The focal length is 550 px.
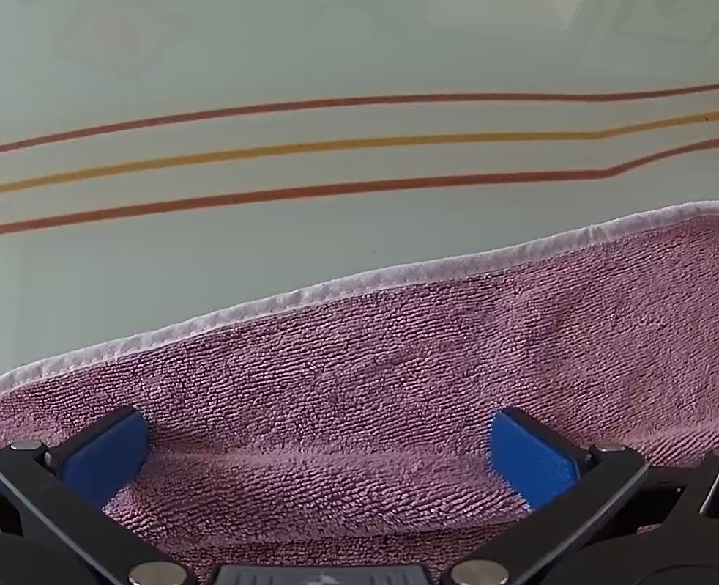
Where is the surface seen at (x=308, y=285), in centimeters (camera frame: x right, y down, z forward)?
(-1.4, -0.2, 15.5)

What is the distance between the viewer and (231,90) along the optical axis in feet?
0.600

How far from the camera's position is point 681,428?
137 mm

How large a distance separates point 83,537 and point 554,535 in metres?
0.065

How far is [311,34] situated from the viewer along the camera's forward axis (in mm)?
195

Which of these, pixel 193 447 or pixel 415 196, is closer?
pixel 193 447

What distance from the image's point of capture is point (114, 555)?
6.1 cm

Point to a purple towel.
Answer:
(462, 365)

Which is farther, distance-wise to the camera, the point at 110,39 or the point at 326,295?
the point at 110,39

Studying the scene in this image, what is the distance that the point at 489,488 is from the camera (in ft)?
0.418

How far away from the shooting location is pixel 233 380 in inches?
5.36

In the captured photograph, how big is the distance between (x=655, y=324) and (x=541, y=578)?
0.361ft

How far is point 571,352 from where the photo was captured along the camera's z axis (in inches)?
5.65

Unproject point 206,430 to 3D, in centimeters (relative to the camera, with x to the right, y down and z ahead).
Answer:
(-3.8, 3.4, 13.1)

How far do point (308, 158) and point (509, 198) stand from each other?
6.5cm

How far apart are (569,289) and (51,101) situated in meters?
0.195

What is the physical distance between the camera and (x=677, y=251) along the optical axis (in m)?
0.157
